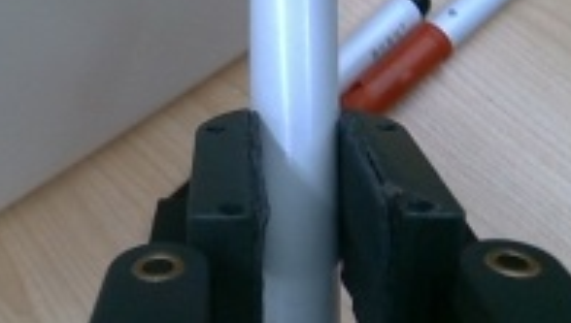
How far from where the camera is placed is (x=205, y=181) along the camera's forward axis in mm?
84

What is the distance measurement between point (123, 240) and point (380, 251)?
164 mm

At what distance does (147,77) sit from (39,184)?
60mm

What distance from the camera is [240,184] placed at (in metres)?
0.083

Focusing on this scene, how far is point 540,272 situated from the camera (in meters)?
0.073

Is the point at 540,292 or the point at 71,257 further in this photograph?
the point at 71,257

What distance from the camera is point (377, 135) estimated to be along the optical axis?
0.097 metres

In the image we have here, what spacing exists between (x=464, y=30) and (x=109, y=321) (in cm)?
20.9

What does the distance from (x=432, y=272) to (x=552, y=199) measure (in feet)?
0.563

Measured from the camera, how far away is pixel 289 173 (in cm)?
10.1

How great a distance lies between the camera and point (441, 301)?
0.262 ft

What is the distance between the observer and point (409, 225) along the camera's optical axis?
76 mm

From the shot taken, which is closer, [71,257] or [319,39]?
[319,39]

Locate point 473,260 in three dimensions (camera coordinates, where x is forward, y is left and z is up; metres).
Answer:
(0.075, -0.021, -0.011)

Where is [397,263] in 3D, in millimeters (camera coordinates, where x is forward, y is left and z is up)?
(78, -13, -12)

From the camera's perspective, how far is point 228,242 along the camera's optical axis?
0.077 metres

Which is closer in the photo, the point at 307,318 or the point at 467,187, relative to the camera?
the point at 307,318
